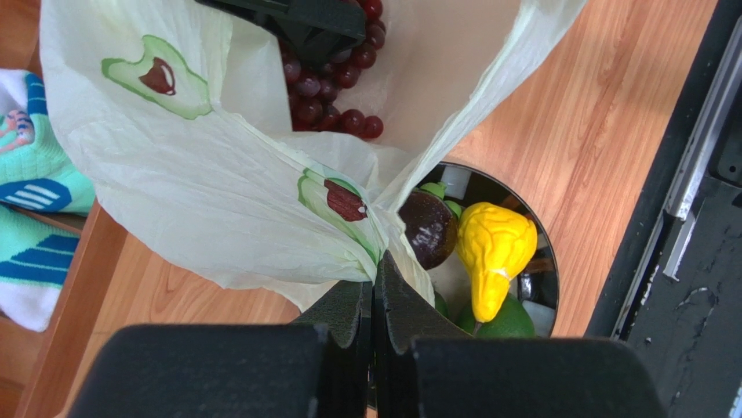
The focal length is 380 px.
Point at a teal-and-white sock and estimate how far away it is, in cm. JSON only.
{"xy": [37, 245], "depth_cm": 27.6}
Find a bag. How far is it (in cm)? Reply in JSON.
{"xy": [261, 204], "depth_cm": 12.9}
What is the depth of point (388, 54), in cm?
34.1
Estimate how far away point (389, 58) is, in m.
0.34
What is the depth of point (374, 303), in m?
0.09
